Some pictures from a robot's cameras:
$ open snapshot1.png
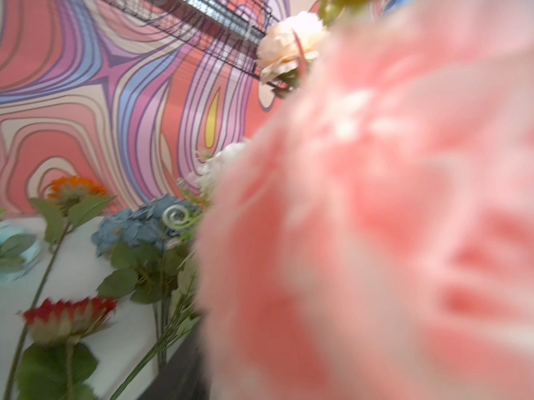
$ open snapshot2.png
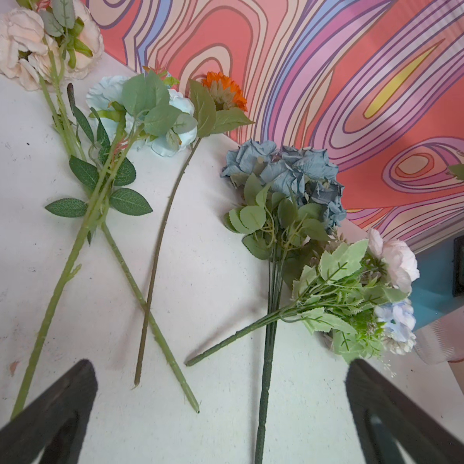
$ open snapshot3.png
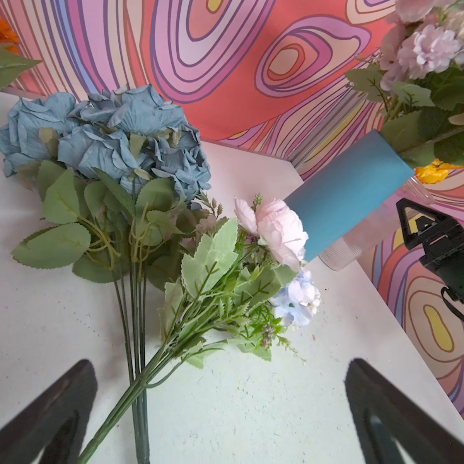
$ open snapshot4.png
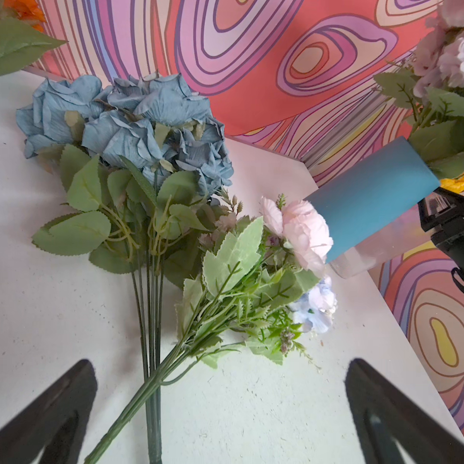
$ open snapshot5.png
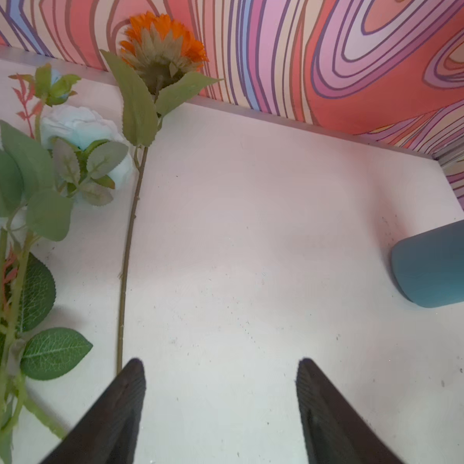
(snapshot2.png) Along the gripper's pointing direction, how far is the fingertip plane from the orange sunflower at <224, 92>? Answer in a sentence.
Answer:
The fingertips would come level with the orange sunflower at <224, 92> after a forward move of 44.2 cm.
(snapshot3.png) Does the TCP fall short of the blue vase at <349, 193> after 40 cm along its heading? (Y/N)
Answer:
N
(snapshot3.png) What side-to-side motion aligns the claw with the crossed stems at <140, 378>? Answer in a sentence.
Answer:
To line the gripper up with the crossed stems at <140, 378>, it needs to move 5.7 cm to the left.
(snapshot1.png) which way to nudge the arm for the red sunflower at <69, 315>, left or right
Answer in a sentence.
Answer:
Relative to the end effector, the red sunflower at <69, 315> falls on the left.
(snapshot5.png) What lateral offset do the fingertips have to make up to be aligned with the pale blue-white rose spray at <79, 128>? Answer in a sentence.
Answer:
Centering the tool tip on the pale blue-white rose spray at <79, 128> calls for a sideways translation of 10.8 cm to the left.
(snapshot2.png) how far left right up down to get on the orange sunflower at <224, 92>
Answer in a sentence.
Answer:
To point right at the orange sunflower at <224, 92>, I need to shift 1.3 cm to the right and 8.3 cm up.
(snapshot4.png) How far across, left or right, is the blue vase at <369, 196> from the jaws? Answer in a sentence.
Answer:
Relative to the jaws, the side-to-side position of the blue vase at <369, 196> is 18.4 cm to the right.
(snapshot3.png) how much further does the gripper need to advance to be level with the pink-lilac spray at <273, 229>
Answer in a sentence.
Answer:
Measured along the approach axis, the fingertips are short of the pink-lilac spray at <273, 229> by 11.6 cm.
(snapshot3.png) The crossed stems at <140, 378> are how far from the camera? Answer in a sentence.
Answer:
Seen from the camera, the crossed stems at <140, 378> lie at a depth of 18.8 cm.
